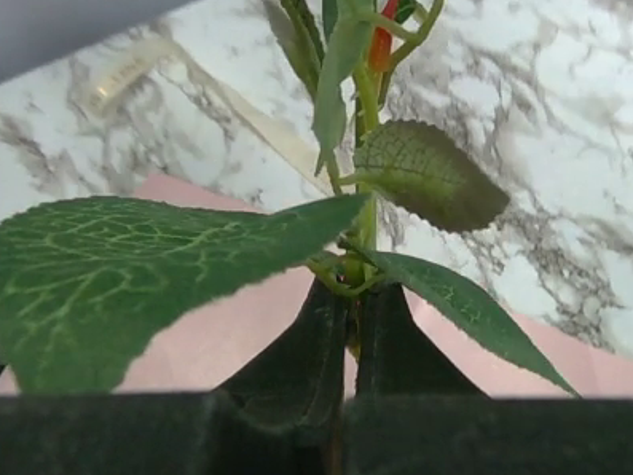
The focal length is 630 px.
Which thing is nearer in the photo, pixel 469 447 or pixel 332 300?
pixel 469 447

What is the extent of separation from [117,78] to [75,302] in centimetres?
60.1

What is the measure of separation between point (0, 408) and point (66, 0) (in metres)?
0.700

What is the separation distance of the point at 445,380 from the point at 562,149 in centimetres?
54.6

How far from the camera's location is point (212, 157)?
59.2cm

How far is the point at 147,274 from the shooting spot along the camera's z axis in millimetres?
82

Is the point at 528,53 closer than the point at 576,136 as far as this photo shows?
No

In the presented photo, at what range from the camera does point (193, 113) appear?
2.017ft

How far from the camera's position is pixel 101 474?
0.110 feet

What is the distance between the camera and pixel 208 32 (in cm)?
66.1

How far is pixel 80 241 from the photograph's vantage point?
0.313 feet

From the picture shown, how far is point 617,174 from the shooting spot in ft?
1.828

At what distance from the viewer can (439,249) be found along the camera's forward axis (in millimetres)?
535

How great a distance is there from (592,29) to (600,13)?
0.028 metres

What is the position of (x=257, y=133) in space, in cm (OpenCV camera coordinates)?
(-5.5, -9.9, 59.9)

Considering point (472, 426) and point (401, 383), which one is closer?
point (472, 426)

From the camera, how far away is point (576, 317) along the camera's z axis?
0.500 metres

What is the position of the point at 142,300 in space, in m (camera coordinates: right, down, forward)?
(-0.020, 0.007, 0.077)

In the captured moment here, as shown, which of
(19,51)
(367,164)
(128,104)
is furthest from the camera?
(19,51)

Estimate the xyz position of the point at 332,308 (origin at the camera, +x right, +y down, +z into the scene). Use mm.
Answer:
(3, 13, 118)

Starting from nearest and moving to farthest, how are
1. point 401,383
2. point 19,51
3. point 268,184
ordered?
1. point 401,383
2. point 268,184
3. point 19,51

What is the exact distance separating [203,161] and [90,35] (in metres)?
0.228

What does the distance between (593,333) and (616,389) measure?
0.153 feet
